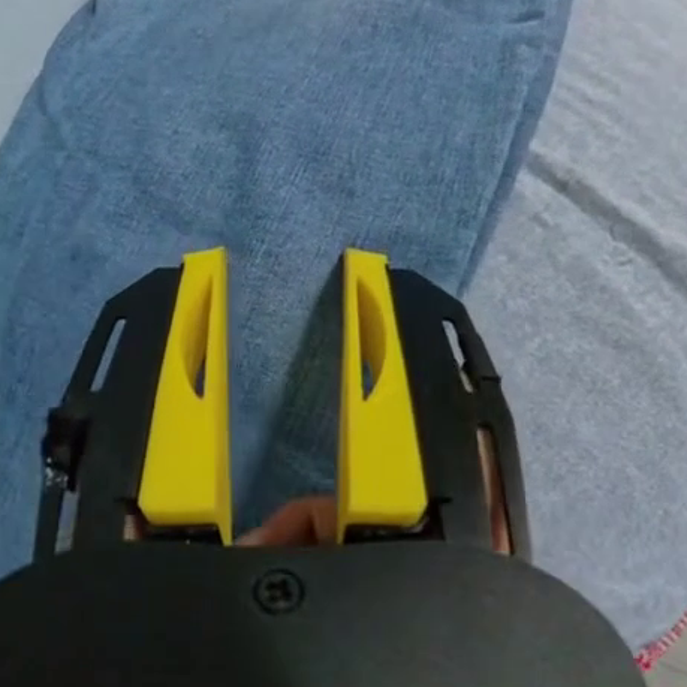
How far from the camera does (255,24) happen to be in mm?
230

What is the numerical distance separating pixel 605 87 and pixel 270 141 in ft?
0.744

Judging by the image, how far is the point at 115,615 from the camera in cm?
4.4

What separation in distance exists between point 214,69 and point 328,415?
225 mm

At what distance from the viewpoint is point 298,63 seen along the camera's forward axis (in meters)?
0.224

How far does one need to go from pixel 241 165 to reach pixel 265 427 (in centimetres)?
14.1

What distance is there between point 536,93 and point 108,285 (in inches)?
10.81

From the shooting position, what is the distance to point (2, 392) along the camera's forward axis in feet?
0.639

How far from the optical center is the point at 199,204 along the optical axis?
0.696 feet

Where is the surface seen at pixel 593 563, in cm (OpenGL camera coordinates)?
(12.1, -10.7, -17.1)

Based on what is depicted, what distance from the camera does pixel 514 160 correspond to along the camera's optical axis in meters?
0.205

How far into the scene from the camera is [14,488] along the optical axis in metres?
0.185

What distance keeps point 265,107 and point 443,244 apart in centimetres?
13.3

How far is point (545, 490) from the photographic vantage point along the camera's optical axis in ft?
0.591

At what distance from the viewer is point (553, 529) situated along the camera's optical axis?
176mm

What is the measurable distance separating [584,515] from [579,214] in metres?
0.150

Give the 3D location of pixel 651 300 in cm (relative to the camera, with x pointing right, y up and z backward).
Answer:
(16.4, 1.6, -19.2)

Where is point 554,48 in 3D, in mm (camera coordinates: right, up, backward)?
(149, 184, -217)
